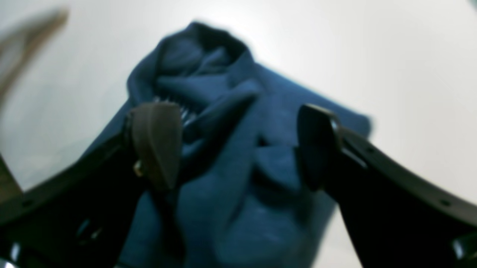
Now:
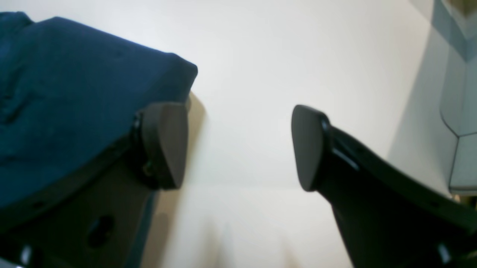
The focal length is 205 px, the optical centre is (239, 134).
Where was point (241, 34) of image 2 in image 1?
[400, 89]
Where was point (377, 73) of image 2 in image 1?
out of view
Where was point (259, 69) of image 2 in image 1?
[415, 131]
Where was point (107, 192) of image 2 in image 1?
on the gripper
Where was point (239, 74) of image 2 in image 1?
[393, 134]
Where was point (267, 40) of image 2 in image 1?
[427, 99]
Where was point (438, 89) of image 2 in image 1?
out of view
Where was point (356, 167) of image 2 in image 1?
on the gripper
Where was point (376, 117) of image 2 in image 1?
out of view
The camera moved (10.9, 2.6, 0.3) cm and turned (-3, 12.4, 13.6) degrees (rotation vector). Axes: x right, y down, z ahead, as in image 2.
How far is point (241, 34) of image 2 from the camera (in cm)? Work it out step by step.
In image 1: (400, 89)
Lens distortion: small
Without the rotation = (400, 89) rotated by (3, -12.4, -13.6) degrees = (326, 56)
Disparity in x = 326 − 241 = 85 px
Pixels from centre = 326 − 239 = 87 px
Depth = (focal length × move right − pixels from centre × move ahead) / disparity = (205 × 10.9 − 87 × 0.3) / 85 = (2234.5 − 26.1) / 85 = 2208.4 / 85 = 26.0 cm
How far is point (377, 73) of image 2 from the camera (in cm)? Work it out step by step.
In image 1: out of view, so can't triangulate
Depth ≈ 31.7 cm
